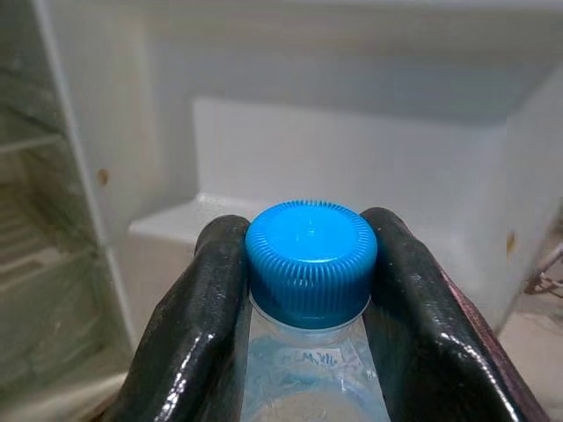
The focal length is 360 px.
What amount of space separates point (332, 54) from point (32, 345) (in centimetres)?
63.8

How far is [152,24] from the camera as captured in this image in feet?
0.978

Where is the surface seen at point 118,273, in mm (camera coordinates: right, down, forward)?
(-177, 69, 380)

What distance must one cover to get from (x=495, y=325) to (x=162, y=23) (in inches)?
14.56

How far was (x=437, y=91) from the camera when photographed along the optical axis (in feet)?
0.884

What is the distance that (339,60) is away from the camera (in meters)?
0.280

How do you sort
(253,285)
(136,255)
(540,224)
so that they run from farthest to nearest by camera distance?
(136,255) > (540,224) > (253,285)

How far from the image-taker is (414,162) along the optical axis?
30.3 centimetres

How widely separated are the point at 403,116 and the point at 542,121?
0.098 metres

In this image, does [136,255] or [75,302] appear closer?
[136,255]

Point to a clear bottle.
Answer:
[312, 384]

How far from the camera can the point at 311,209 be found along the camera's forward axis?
3.48 inches

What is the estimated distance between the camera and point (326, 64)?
286 millimetres

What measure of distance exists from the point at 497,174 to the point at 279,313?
254 mm

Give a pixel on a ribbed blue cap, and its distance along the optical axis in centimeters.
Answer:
(310, 260), 7.2 centimeters

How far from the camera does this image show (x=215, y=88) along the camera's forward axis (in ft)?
1.069

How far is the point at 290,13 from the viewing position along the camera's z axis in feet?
0.800

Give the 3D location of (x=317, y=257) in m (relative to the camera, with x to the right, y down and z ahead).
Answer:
(0.007, 0.010, 0.073)

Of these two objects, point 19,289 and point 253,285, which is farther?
point 19,289
